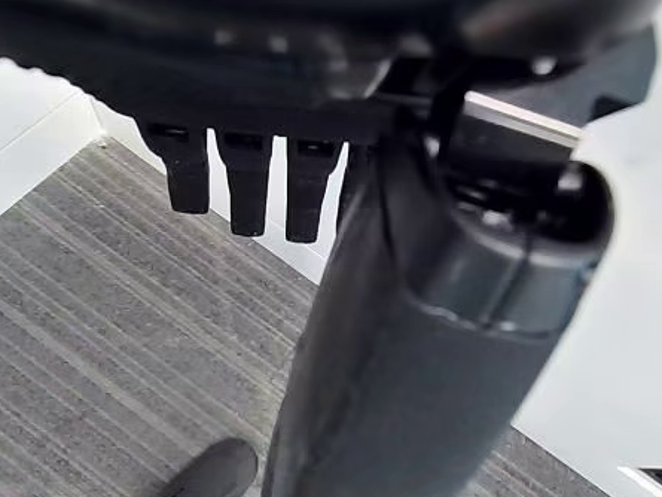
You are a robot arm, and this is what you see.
Given the spot at pixel <3, 453> and the spot at pixel <322, 392>, the farther one from the lens is the spot at pixel <3, 453>.
Given the spot at pixel <78, 301> and the spot at pixel <619, 320>, the farther one from the lens is the spot at pixel <78, 301>.
Given the spot at pixel <232, 466> and the spot at pixel <84, 191>, the farther one from the lens is the spot at pixel <84, 191>.
In this image, the depth of the spot at pixel <484, 406> is roughly 6 cm.
